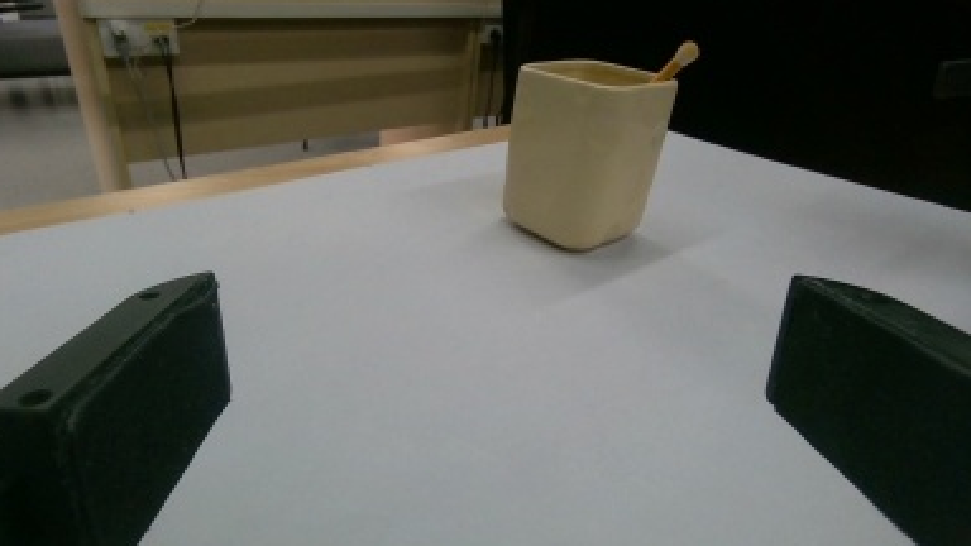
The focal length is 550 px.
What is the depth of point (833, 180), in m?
0.538
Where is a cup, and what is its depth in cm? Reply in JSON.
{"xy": [590, 117], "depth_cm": 32.9}
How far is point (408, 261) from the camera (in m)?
0.357
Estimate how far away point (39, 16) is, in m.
3.043
